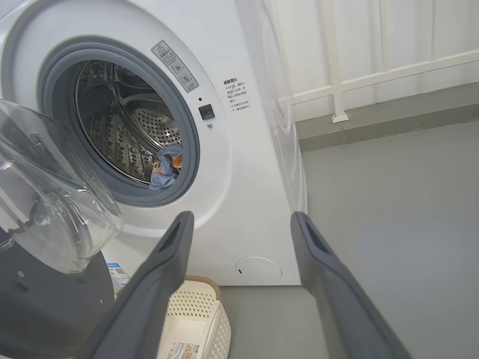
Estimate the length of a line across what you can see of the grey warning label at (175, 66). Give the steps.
True span ≈ 7.9 cm
Edge pixels: (156, 44), (194, 88)
Span in the image = sqrt((194 - 156)^2 + (88 - 44)^2) = 58 px
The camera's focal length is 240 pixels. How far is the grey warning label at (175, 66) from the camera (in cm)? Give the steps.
Distance = focal length * true span / span in the image = 240 * 7.9 / 58 = 32.7 cm
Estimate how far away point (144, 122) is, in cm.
71.7
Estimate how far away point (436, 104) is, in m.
0.937
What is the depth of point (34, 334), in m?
0.201
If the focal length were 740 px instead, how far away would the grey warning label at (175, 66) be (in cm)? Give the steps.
Distance = focal length * true span / span in the image = 740 * 7.9 / 58 = 100.8 cm
